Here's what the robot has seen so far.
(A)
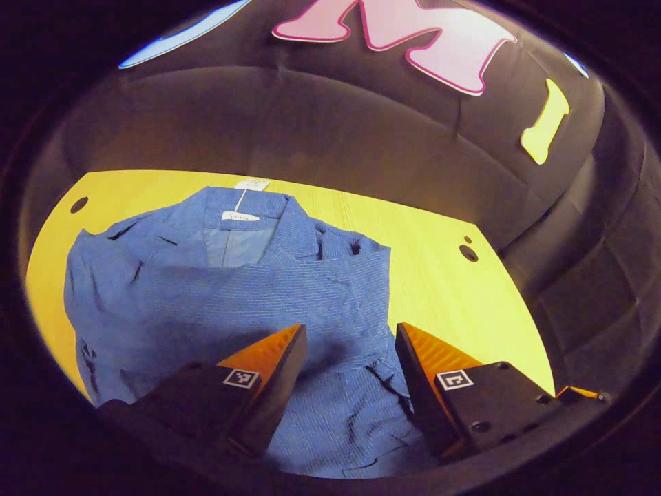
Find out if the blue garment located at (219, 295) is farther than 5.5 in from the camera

Yes.

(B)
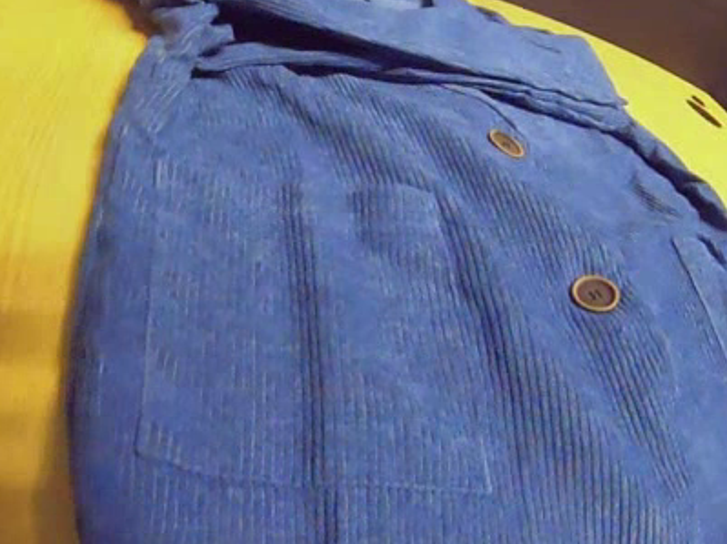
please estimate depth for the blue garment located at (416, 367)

6.9 in.

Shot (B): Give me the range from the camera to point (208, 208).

7.9 in.

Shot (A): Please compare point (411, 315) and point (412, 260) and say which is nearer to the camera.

Point (411, 315).

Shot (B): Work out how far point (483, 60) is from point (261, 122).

6.8 in.

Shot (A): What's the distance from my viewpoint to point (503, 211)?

20.7 in.

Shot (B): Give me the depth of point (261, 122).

10.0 in.

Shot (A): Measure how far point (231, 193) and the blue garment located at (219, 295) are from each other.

8.9 in.

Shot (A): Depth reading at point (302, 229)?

12.8 in.

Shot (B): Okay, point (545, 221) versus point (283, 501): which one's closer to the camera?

Point (283, 501).

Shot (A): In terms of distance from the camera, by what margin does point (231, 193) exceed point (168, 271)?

5.5 in.

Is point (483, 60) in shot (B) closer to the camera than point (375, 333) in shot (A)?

No.

